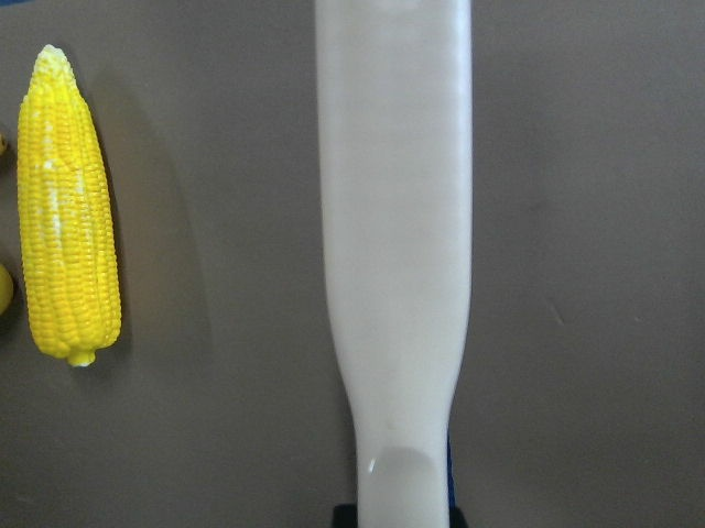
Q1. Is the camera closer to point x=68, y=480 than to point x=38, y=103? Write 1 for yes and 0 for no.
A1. 0

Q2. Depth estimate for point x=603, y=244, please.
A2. 30.3 centimeters

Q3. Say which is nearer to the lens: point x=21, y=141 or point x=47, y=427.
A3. Point x=21, y=141

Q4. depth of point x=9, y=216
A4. 34.1 centimeters

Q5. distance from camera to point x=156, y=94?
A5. 32.1 centimeters

